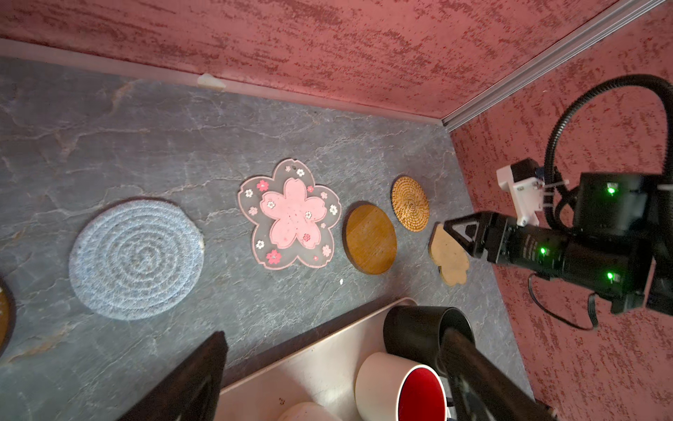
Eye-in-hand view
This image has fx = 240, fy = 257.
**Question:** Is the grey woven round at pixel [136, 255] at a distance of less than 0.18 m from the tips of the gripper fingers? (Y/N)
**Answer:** N

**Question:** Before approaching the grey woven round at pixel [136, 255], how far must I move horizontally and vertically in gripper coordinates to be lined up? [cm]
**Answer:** left by 19.3 cm; down by 5.4 cm

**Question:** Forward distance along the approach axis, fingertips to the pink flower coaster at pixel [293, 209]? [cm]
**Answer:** about 24.0 cm

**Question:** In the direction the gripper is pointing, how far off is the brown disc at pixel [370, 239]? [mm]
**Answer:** about 264 mm

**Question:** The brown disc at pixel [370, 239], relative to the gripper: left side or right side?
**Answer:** right

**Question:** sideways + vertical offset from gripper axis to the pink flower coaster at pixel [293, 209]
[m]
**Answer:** left by 0.058 m; down by 0.066 m

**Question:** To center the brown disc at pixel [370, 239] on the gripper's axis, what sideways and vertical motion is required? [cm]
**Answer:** right by 6.0 cm; down by 12.9 cm

